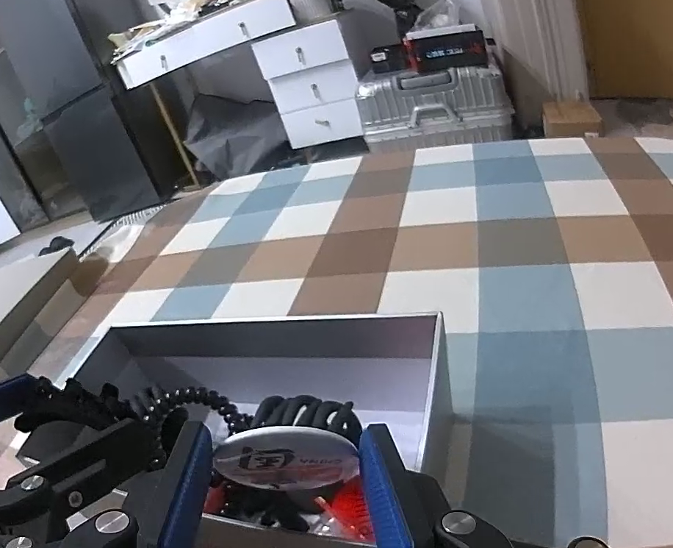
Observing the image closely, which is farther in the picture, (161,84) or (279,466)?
(161,84)

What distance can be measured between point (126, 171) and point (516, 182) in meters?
2.00

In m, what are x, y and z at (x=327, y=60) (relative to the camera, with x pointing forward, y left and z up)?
(1.531, 0.017, 0.781)

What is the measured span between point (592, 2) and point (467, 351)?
2.04m

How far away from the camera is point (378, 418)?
213mm

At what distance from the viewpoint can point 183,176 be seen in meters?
2.13

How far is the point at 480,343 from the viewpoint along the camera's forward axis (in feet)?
0.79

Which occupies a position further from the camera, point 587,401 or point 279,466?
point 587,401

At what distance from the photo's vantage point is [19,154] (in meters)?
2.12

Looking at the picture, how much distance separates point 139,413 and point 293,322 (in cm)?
8.7

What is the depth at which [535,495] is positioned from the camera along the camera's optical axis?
0.16 m

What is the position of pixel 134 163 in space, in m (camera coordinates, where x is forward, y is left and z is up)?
(1.936, 0.934, 0.537)

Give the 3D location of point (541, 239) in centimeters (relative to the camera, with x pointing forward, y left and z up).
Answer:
(30.6, -14.9, 2.7)

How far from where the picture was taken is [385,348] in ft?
0.63

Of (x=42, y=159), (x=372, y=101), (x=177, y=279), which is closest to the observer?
(x=177, y=279)

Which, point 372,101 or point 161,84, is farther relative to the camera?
point 161,84

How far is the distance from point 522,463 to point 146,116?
2.16 m

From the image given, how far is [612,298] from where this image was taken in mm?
240

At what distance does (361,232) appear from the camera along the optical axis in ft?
1.25

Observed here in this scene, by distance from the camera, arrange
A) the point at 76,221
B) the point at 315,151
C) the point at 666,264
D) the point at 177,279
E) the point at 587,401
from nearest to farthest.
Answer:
the point at 587,401, the point at 666,264, the point at 177,279, the point at 315,151, the point at 76,221

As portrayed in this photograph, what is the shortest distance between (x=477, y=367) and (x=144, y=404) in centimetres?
17.3

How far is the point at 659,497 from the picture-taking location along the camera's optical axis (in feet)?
0.45

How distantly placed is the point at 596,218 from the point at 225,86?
2.15m
